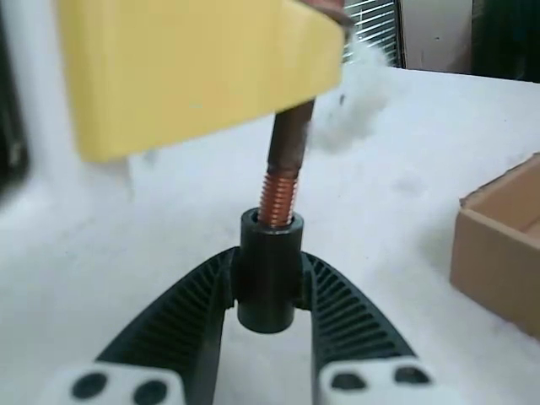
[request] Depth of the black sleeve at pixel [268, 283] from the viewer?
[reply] 4.4in
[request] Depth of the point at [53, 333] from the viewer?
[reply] 7.0in
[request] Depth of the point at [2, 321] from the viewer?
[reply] 7.4in
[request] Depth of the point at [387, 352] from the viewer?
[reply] 3.2in
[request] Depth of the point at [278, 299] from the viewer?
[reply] 4.5in
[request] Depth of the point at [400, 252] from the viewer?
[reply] 7.7in
